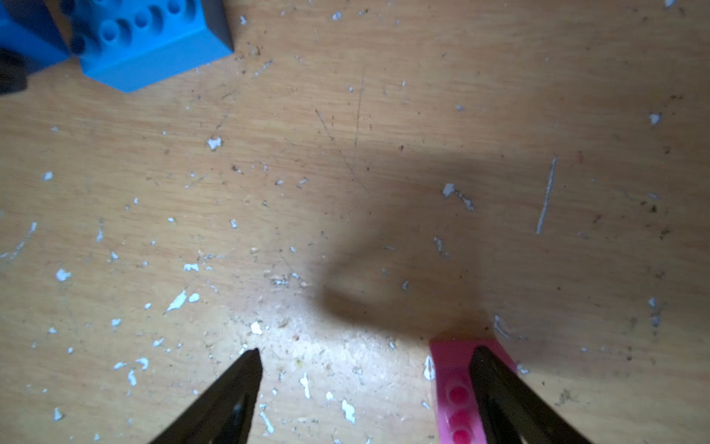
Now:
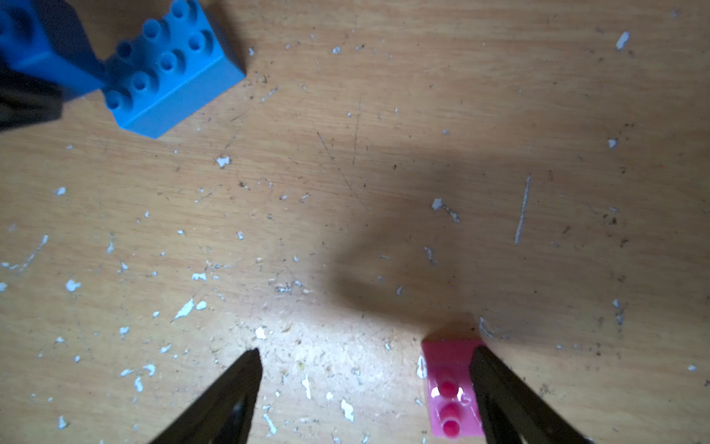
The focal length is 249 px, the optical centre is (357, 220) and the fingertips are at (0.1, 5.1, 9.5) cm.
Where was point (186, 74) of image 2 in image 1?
[164, 35]
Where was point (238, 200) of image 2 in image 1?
[231, 185]
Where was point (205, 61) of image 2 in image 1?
[186, 28]
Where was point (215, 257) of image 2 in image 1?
[208, 247]
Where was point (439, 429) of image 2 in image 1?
[448, 436]
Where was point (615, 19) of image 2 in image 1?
out of view
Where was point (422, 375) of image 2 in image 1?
[429, 376]
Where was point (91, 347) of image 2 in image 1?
[84, 339]
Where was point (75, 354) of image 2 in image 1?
[68, 346]
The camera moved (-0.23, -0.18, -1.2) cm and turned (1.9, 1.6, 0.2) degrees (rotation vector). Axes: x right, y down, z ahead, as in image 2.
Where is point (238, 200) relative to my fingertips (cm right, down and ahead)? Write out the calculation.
In image 1: (231, 185)
Lens distortion: small
With the camera's turn undone = (231, 185) rotated by (-1.9, -1.6, -0.2) degrees = (223, 193)
Shift in x = 223 - 238 = -15 px
Pixels from centre = 223 - 357 = -134 px
Depth = (focal length * move right - pixels from centre * move ahead) / shift = (249 * (-0.23) - (-134) * (-1.2)) / (-15) = (-57.27 - 160.8) / (-15) = -218.07 / (-15) = 14.5 cm
Right of the camera = (x - centre x) * depth / focal length = (238 - 357) * 14.5 / 249 = -6.9 cm
Down from the camera = (y - centre y) * depth / focal length = (200 - 220) * 14.5 / 249 = -1.2 cm
Offset = (right, down, depth) - fingertips = (-6.9, -1.2, 14.5) - (0.1, 5.1, 9.5) = (-7.0, -6.3, 5.0) cm
Between the fingers? no
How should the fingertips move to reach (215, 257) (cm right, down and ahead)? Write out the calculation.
In image 1: (208, 247)
Lens distortion: small
With the camera's turn undone = (208, 247) rotated by (-1.9, -1.6, -0.2) degrees = (198, 256)
Shift in x = 198 - 215 = -17 px
Pixels from centre = 198 - 357 = -159 px
Depth = (focal length * move right - pixels from centre * move ahead) / shift = (249 * (-0.23) - (-159) * (-1.2)) / (-17) = (-57.27 - 190.8) / (-17) = -248.07 / (-17) = 14.6 cm
Right of the camera = (x - centre x) * depth / focal length = (215 - 357) * 14.6 / 249 = -8.3 cm
Down from the camera = (y - centre y) * depth / focal length = (257 - 220) * 14.6 / 249 = 2.2 cm
Offset = (right, down, depth) - fingertips = (-8.3, 2.2, 14.6) - (0.1, 5.1, 9.5) = (-8.4, -2.9, 5.1) cm
Between the fingers? no
